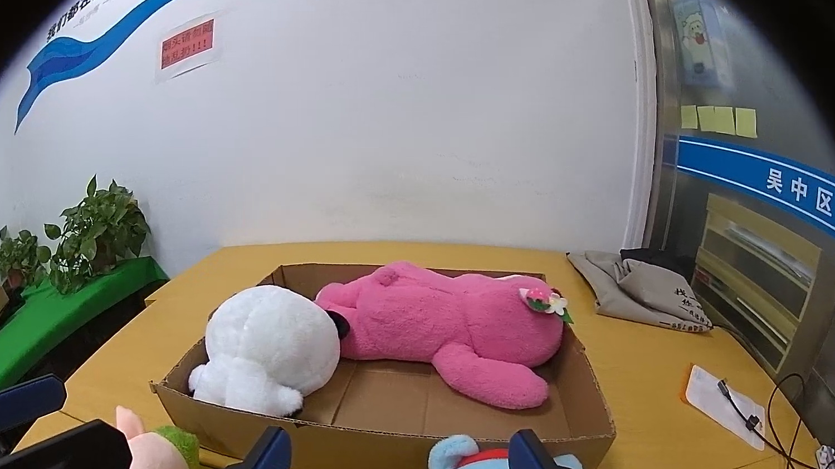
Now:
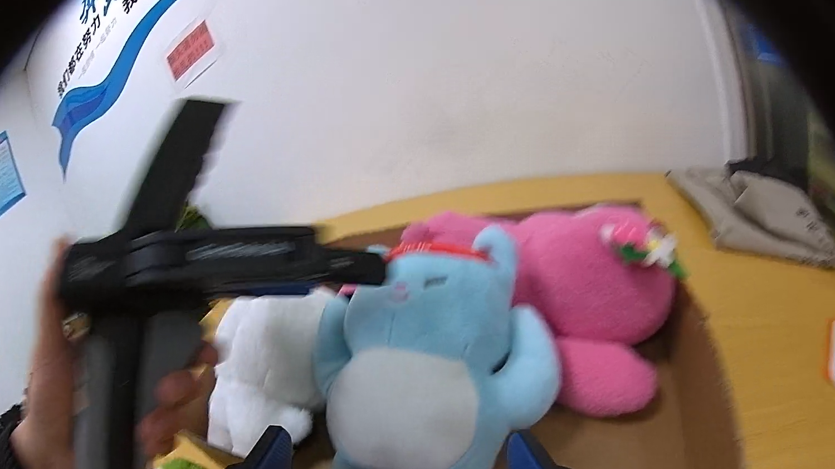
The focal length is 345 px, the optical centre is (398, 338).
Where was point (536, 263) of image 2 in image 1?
[471, 308]
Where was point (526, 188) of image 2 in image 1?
[447, 251]
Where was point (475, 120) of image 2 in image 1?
[417, 186]
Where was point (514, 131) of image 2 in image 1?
[448, 201]
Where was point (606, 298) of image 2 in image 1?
[516, 333]
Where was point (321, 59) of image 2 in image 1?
[305, 96]
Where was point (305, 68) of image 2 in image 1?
[288, 100]
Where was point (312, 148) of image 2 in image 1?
[268, 176]
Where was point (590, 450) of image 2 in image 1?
[504, 430]
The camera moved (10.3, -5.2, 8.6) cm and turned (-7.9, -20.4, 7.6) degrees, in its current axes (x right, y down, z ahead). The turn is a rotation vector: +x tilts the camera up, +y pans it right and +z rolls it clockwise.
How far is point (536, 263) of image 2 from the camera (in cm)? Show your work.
Match in image 1: (471, 308)
Lens distortion: too large to triangulate
Depth ≈ 26.5 cm
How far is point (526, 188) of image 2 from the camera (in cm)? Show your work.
Match in image 1: (447, 251)
Lens distortion: too large to triangulate
Depth ≈ 67.3 cm
